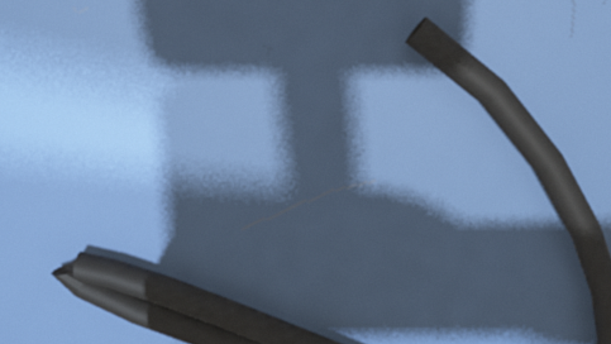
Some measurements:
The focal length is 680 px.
What's the camera depth reading for pixel 432,311? About 14.8cm.
what is distance of pixel 364,259 to the camera About 14.5cm.
what is distance of pixel 80,86 to the camera About 13.8cm.
What is the distance between pixel 74,320 and pixel 22,252, measured point to point? About 1.9cm.
Checking: how far is pixel 79,61 from my camera right now? About 13.6cm.
Report the depth value at pixel 74,320. About 15.2cm.
